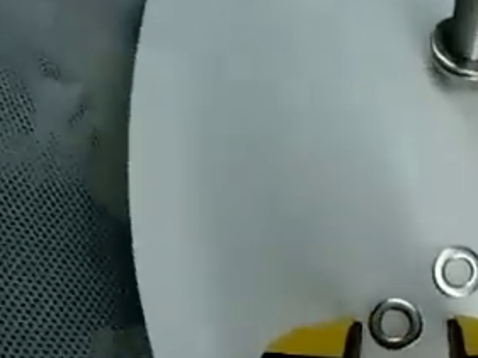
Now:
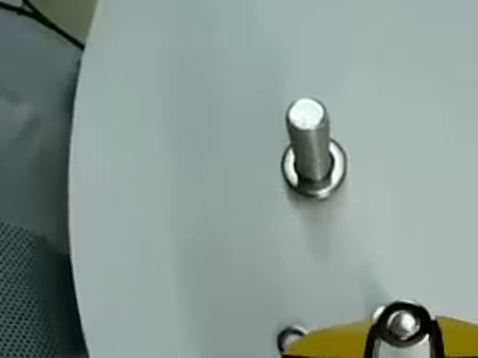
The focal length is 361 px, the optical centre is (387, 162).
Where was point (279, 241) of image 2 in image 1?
[427, 136]
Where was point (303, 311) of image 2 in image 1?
[465, 221]
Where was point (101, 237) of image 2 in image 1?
[174, 155]
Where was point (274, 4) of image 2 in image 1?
out of view
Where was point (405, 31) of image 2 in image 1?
out of view
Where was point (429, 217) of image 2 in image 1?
out of view
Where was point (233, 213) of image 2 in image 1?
[362, 108]
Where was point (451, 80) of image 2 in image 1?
out of view
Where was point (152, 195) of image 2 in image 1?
[248, 97]
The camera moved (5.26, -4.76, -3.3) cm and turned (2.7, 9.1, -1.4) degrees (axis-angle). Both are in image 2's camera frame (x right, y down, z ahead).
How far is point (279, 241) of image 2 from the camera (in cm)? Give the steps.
Match in image 1: (427, 136)
Lens distortion: too large to triangulate
Estimated depth ≈ 19.1 cm
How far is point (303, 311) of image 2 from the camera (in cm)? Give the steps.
Match in image 1: (465, 221)
Lens distortion: too large to triangulate
Estimated depth ≈ 17.6 cm
